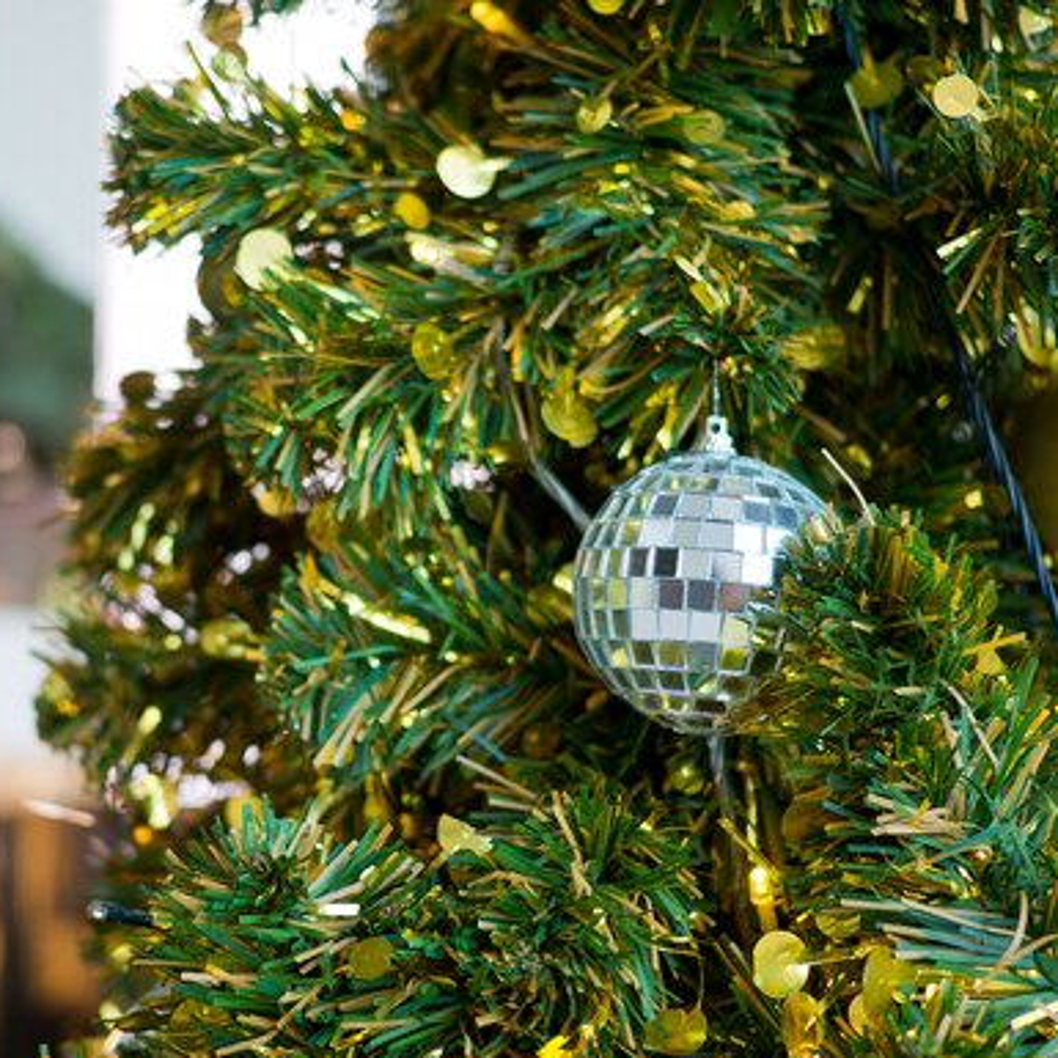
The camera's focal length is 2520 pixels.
Input: how far away is the point at (1034, 419) from the camera in this shot
Give it in cm. Use a full sentence.
Output: The distance between the lens and the point at (1034, 419) is 52.6 cm.
Input: The point at (581, 737) and the point at (581, 963): which one is nearer to the camera? Use a full sentence.
Output: Measured from the camera, the closer of the point at (581, 737) and the point at (581, 963) is the point at (581, 963).
Input: How much distance separates the camera from the silver disco ball ornament at (688, 581) (cm)? Use a full sentence.
Output: Looking through the camera, the silver disco ball ornament at (688, 581) is about 46.3 cm away.
Input: How far off is the point at (322, 965) from whoever took this picture (cm)? Use a full sentence.
Output: The point at (322, 965) is at a depth of 44.8 cm.
Input: how far the silver disco ball ornament at (688, 581) from the point at (581, 737)
Give it in cm. Use a full sentence.
Output: The distance of the silver disco ball ornament at (688, 581) from the point at (581, 737) is about 7.1 cm.
